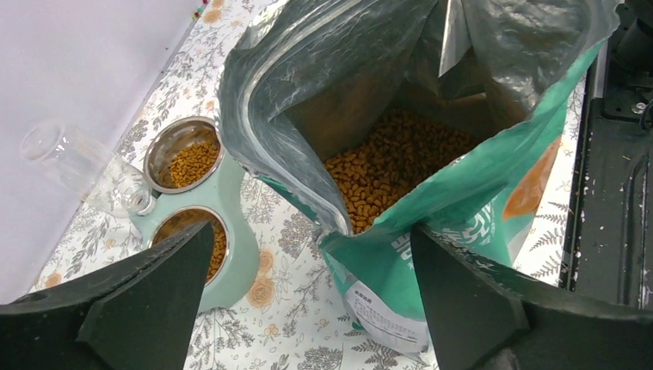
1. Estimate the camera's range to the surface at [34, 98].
53.1 centimeters
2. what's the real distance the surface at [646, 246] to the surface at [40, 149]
66.1 centimeters
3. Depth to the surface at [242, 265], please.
47.6 centimeters
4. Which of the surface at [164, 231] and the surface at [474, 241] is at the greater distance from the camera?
the surface at [164, 231]
